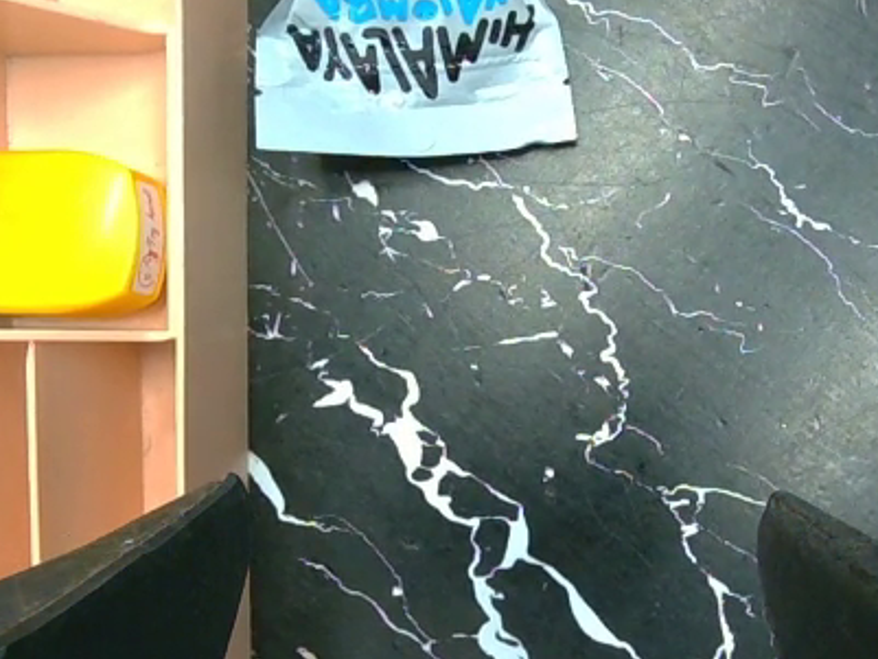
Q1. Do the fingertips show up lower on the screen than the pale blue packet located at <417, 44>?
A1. Yep.

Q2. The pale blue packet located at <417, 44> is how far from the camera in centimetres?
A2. Approx. 24 centimetres.

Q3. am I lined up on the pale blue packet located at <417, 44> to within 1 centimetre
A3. Nope.

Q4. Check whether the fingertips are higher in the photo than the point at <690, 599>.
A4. Yep.

